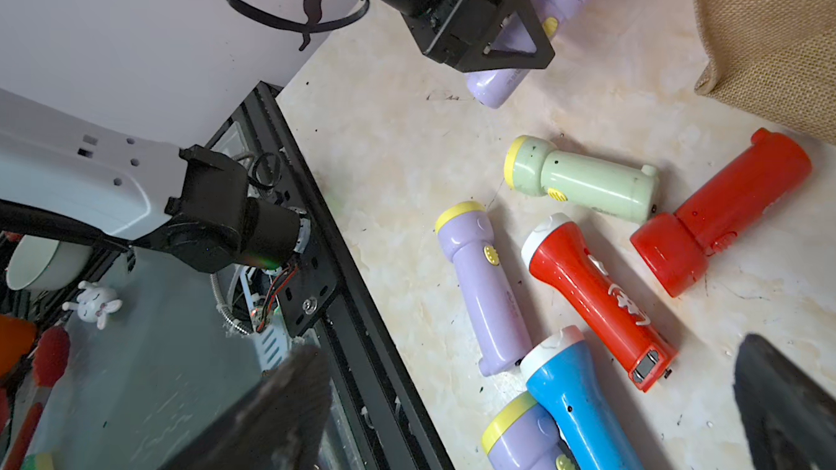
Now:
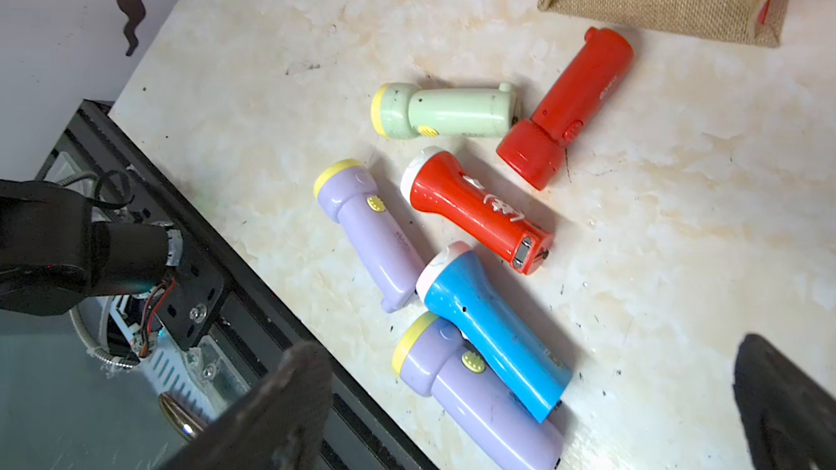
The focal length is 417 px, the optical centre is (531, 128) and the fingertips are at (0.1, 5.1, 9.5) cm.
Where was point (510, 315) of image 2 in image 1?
[617, 432]
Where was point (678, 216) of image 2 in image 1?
out of view
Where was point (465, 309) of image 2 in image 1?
[571, 409]
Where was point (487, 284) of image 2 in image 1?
[596, 385]
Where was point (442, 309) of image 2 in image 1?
[543, 396]
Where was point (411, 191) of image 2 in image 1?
[533, 256]
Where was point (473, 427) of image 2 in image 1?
out of view
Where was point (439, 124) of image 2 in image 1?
[571, 192]
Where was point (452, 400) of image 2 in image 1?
out of view
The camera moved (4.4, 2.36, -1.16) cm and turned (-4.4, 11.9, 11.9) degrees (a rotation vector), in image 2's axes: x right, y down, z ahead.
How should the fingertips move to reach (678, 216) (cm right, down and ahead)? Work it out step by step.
Match in image 1: out of view, so can't triangulate
Depth by eye ≈ 29.0 cm
Right of the camera ≈ 10.3 cm
Down from the camera ≈ 5.7 cm
Offset = (right, down, depth) - fingertips = (10.3, 5.7, 29.0) - (0.1, 5.1, 9.5) = (10.2, 0.6, 19.5) cm
If I closed now, would that point be between the fingertips? no
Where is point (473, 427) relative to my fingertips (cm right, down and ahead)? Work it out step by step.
Match in image 1: out of view, so can't triangulate
Depth by eye ≈ 26.2 cm
Right of the camera ≈ -3.6 cm
Down from the camera ≈ 17.5 cm
Offset = (right, down, depth) - fingertips = (-3.6, 17.5, 26.2) - (0.1, 5.1, 9.5) = (-3.7, 12.4, 16.7) cm
If I closed now, would that point be between the fingertips? no
